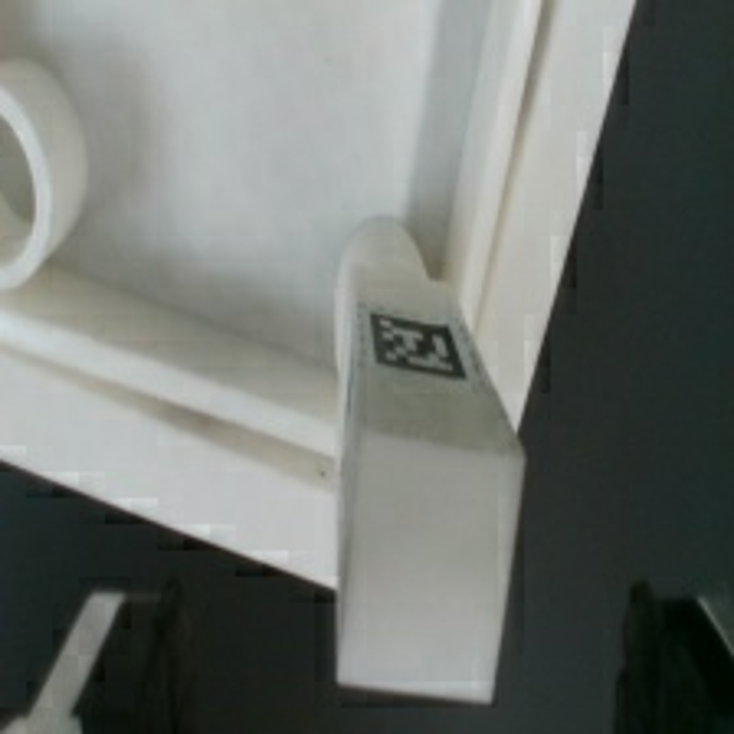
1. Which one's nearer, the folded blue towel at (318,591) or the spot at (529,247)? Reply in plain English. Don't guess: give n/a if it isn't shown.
n/a
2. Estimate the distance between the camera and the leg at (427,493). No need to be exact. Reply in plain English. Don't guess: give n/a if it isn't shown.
9 centimeters.
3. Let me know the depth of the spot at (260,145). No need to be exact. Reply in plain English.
The camera is 17 centimeters from the spot at (260,145).
